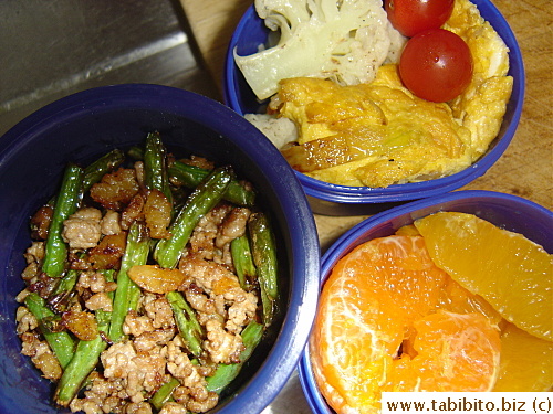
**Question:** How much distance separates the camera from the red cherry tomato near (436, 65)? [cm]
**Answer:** I'd estimate 29.6 cm.

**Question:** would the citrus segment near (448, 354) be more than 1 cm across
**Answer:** Yep.

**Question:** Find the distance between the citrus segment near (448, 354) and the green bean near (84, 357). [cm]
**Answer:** Looks like 12.1 cm.

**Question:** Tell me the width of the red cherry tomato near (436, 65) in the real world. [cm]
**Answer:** Probably around 2.7 cm.

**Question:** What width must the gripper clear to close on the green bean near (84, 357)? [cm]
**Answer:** roughly 0.8 cm

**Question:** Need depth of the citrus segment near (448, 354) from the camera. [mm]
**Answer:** 270 mm, roughly.

